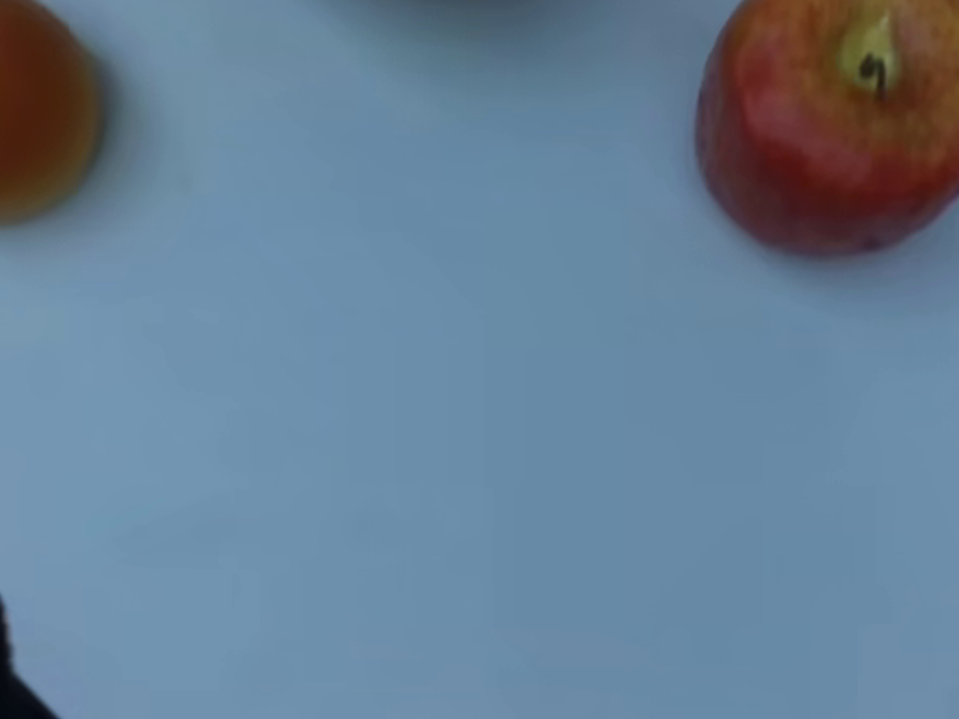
What advance is still needed to bring the fingertips level with the apple? Round it. Write numbers in words. twenty-one centimetres
Based on this wrist cam shot, is the apple left of where the TCP is now? (yes/no) no
